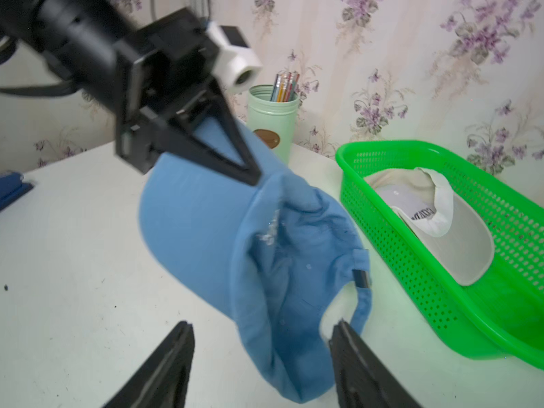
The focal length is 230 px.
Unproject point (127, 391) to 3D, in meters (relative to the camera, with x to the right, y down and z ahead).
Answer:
(-0.039, 0.047, 0.059)

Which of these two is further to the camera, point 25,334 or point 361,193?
point 361,193

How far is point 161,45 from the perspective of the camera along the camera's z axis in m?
0.117

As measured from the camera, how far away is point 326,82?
1.878 feet

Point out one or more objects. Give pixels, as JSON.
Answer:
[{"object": "sagging crown", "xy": [286, 282]}, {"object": "strap buckle", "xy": [362, 278]}]

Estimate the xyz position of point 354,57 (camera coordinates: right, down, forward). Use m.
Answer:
(0.181, -0.305, 0.521)

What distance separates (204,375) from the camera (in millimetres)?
244

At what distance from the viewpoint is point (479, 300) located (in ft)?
1.181

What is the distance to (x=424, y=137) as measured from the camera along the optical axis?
518mm

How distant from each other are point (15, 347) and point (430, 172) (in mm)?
690

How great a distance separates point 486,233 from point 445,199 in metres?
0.079

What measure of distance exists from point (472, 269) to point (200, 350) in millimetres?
427

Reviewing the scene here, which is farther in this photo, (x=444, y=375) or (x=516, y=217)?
(x=516, y=217)

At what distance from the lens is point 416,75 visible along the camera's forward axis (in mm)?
480

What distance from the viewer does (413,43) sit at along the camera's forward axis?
46.1 cm

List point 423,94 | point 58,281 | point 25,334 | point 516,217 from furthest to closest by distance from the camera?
1. point 423,94
2. point 516,217
3. point 58,281
4. point 25,334

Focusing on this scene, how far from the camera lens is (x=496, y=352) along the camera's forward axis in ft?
0.840

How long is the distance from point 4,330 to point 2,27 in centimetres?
29.8
